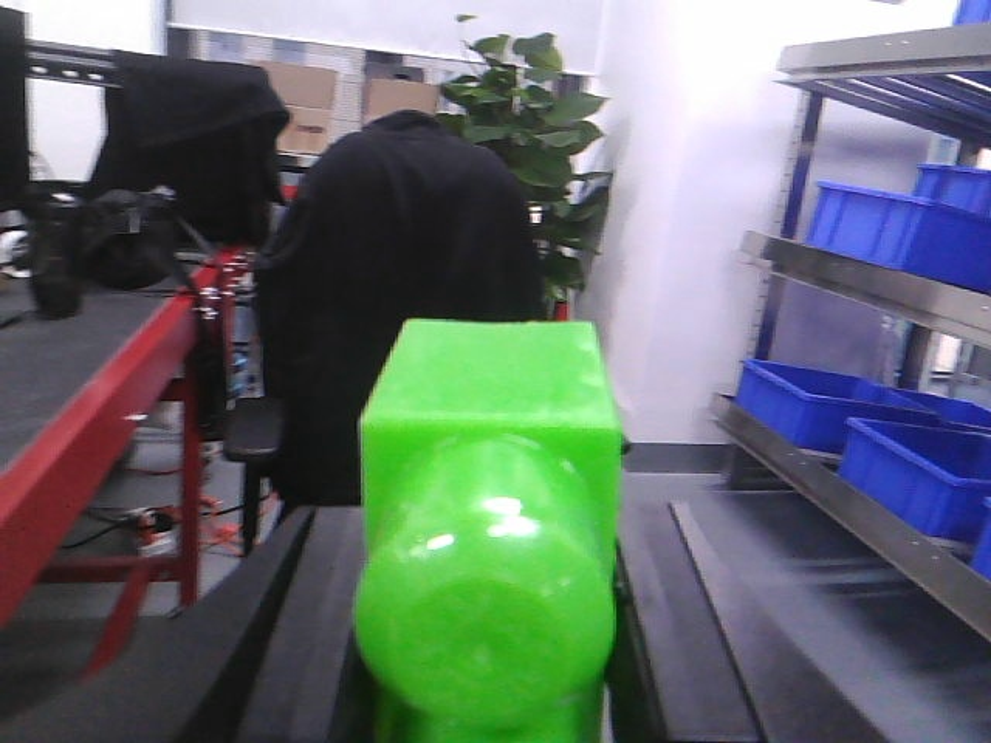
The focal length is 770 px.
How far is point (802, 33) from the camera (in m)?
2.302
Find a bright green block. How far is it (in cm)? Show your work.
Position in the image: (488, 463)
Opposite edges: (363, 528), (616, 536)
Size in pixels = √((616 - 363)² + (536 - 528)²) = 253 px
Real size ≈ 2.9 cm
Distance from the camera = focal length · real size / size in pixels = 770 · 2.9 / 253 = 8.8 cm
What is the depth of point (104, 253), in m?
1.398
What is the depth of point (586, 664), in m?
0.079
